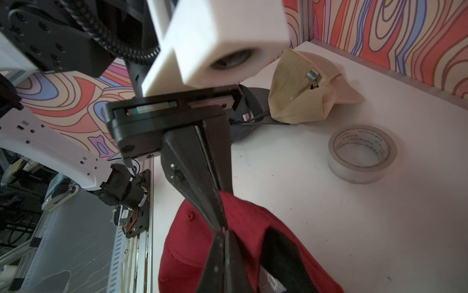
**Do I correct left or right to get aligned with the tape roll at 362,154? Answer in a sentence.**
The tape roll at 362,154 lies to the gripper's right.

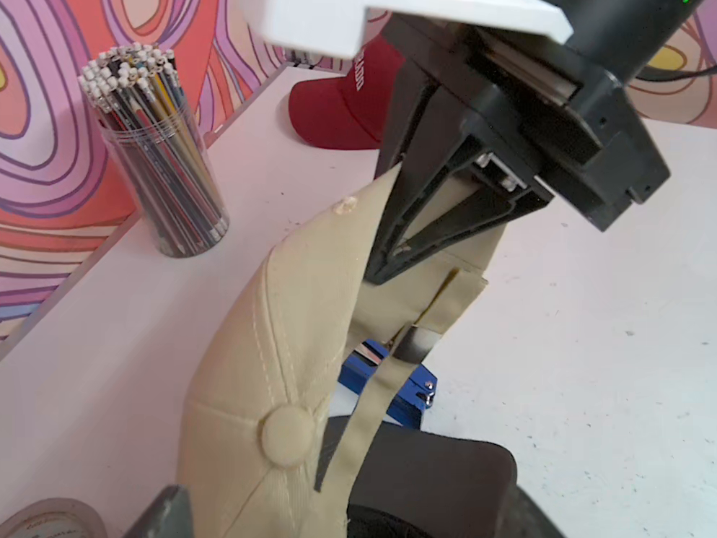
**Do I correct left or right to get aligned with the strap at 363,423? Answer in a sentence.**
The strap at 363,423 lies to the gripper's right.

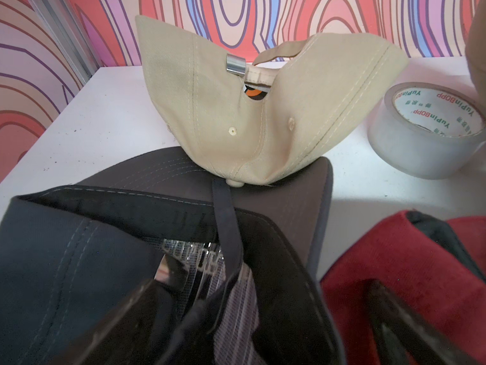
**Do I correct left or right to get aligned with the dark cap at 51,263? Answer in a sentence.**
The dark cap at 51,263 lies to the gripper's left.

